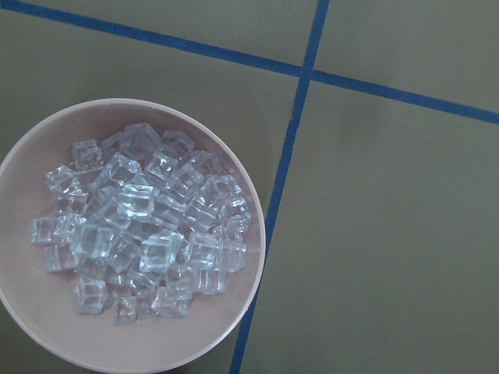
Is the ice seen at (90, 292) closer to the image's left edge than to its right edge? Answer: yes
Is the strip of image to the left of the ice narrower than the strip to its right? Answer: yes
